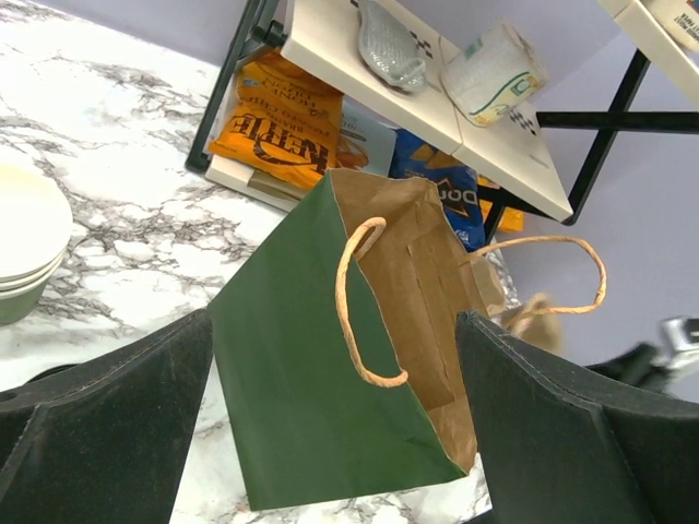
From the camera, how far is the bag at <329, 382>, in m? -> About 0.305m
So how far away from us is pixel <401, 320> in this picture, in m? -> About 0.374m
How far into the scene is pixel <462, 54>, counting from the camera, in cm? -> About 53.1cm
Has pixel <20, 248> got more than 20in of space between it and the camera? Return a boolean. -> False
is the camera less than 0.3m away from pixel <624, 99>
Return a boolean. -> False
